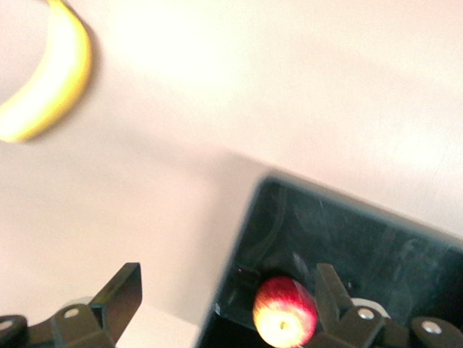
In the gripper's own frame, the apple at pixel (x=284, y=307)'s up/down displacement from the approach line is 108 millimeters down.
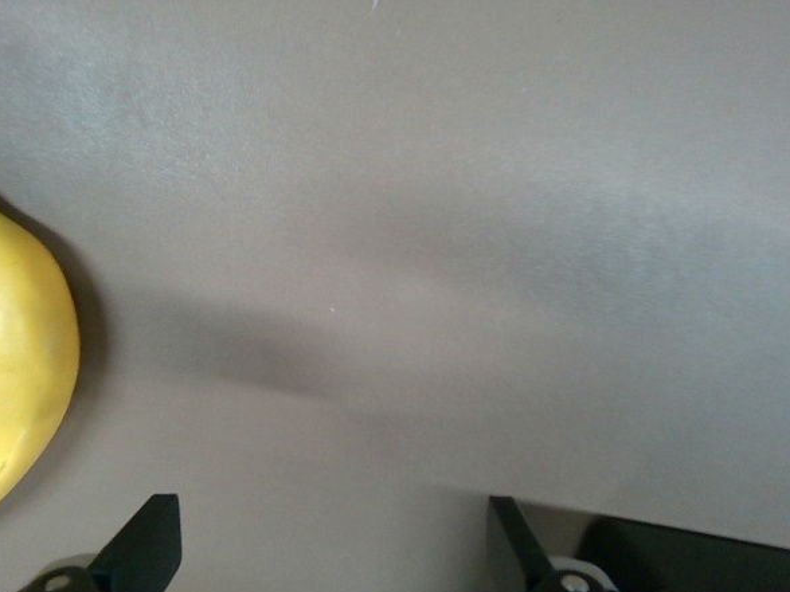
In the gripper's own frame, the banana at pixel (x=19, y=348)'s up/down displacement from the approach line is 51 millimeters up.
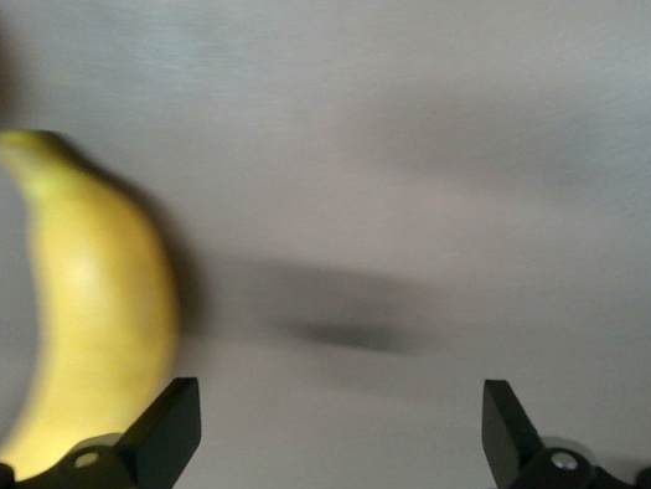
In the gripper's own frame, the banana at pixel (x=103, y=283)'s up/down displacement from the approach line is 42 millimeters up.
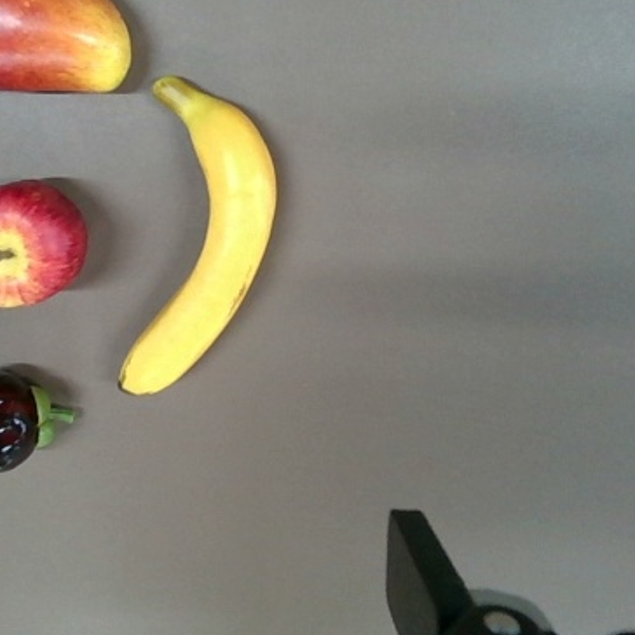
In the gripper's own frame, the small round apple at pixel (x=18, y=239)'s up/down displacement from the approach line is 71 millimeters up.
